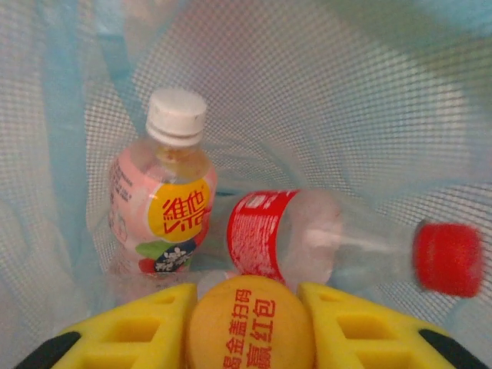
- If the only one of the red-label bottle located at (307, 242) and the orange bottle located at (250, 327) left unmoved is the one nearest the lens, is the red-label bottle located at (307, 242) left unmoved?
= no
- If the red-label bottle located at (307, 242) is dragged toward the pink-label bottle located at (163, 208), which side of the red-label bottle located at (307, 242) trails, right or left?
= right
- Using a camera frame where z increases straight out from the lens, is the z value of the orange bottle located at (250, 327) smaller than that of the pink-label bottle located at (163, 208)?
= yes
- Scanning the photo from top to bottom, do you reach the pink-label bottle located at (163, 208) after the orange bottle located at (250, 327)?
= no
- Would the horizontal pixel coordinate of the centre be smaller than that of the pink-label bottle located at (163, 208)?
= no
